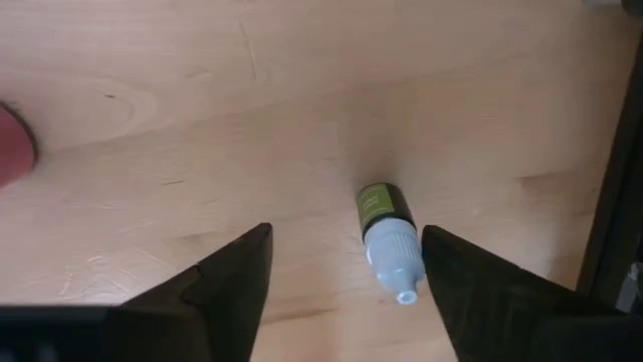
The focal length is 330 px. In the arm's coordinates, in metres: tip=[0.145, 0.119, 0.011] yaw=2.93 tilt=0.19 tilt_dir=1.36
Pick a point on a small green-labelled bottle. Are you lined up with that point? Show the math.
Small green-labelled bottle: at (387, 239)
Going straight down, the gripper lands at: (349, 218)
Gap right in the image ≈ 0.010 m
Gap up in the image ≈ 0.006 m (measured parallel to the ground, though from here the point appears below the landing spot)
Image right, in the arm's axes = (cos(yaw), sin(yaw)) = (cos(2.93), sin(2.93)) = (-0.978, 0.210)
Image up, in the arm's axes = (-sin(yaw), cos(yaw)) = (-0.210, -0.978)
Move = gap right · image right + gap up · image up = 0.010 · (-0.978, 0.210) + 0.006 · (-0.210, -0.978) = (-0.011, -0.004) m
Target = tip + move = (0.145, 0.119) + (-0.011, -0.004) = (0.134, 0.115) m
Distance to move = √((-0.011)² + (-0.004)²) = 0.012 m
Lined up (within 0.02 m)? 0.012 < 0.02, so yes
